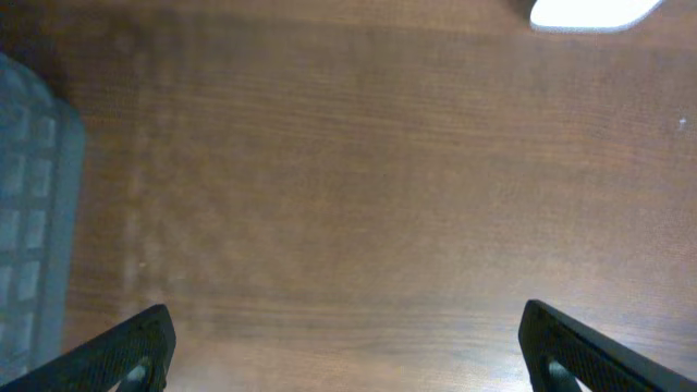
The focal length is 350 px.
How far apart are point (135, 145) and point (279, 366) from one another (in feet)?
0.737

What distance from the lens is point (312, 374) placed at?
285 mm

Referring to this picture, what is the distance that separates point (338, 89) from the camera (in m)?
0.304

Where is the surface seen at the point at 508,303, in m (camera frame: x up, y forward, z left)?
(-0.086, 0.284, -0.128)

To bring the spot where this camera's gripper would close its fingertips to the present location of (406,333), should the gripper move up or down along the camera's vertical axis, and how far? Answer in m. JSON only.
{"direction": "down", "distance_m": 0.077}

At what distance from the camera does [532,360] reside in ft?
0.296

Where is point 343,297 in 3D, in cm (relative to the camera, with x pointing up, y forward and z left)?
(-8.2, 28.9, 0.5)

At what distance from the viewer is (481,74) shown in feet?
0.988

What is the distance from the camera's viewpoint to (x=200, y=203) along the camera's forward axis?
0.299m

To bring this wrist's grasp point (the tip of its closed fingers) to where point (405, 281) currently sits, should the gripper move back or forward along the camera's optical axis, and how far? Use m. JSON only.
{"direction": "forward", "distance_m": 0.193}

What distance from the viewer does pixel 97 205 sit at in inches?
11.89

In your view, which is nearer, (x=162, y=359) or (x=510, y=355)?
(x=162, y=359)

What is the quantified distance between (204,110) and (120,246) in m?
0.136

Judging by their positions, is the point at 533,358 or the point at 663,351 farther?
the point at 663,351

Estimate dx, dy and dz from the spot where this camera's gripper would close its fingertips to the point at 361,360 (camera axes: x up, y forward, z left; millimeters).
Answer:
(-99, 189, -10)

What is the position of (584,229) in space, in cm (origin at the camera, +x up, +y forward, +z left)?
(-2.6, 28.8, -19.2)

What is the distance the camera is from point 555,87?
0.298m

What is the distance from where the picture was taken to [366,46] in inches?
12.07

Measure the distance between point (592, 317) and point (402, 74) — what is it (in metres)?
0.253

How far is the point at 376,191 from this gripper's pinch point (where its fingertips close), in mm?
205

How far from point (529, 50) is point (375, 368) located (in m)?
0.297

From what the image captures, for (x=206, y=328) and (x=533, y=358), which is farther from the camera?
(x=206, y=328)

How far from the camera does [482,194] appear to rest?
29.3cm

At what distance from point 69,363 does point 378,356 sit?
0.253 m

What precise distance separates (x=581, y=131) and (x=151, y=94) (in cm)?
37.0
